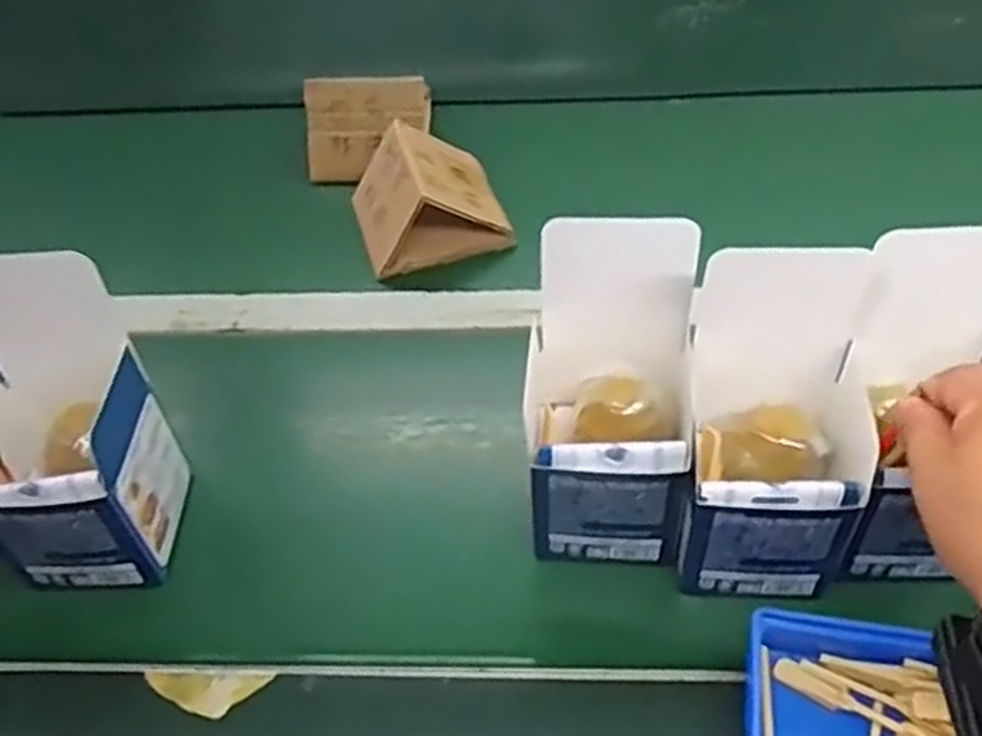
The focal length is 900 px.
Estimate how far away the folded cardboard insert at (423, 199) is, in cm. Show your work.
Edge pixels: (396, 119), (443, 264)
Physical span: about 12.0 cm
Span in the image = sqrt((443 - 396)^2 + (264 - 119)^2) = 152 px
Distance = focal length * physical span / span in the image = 900 * 12.0 / 152 = 71.1 cm
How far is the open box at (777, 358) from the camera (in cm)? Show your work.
Edge pixels: (792, 247), (772, 597)
Physical span: about 18.3 cm
Span in the image = sqrt((792 - 772)^2 + (597 - 247)^2) = 351 px
Distance = focal length * physical span / span in the image = 900 * 18.3 / 351 = 46.9 cm
